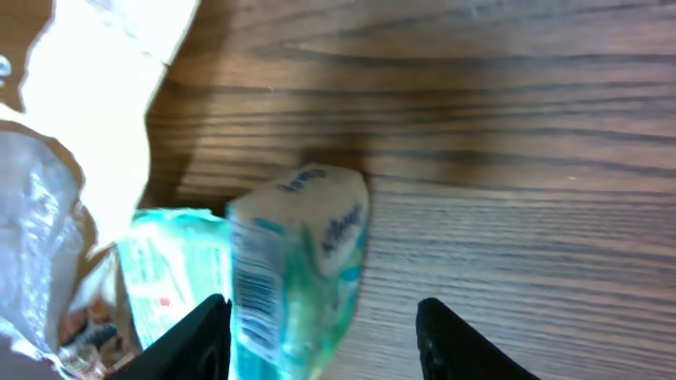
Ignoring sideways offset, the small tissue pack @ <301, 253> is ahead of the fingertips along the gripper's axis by 0.5 cm.
